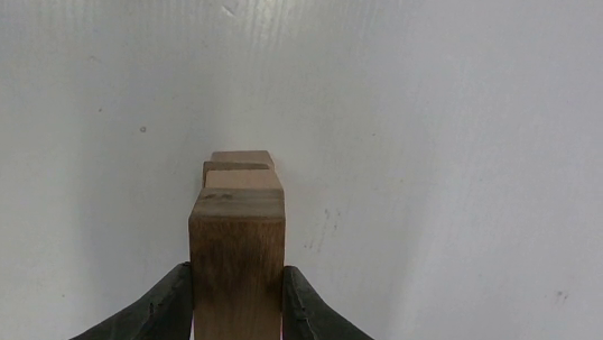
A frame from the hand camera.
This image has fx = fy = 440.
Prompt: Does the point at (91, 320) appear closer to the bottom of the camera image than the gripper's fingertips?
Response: Yes.

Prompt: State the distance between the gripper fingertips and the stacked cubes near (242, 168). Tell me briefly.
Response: Estimated at 6.0 centimetres.

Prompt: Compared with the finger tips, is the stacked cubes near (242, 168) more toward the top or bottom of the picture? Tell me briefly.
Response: The stacked cubes near (242, 168) is closer to the top edge than the finger tips.

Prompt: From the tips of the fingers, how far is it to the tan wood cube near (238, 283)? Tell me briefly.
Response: Looks like 0.8 centimetres.

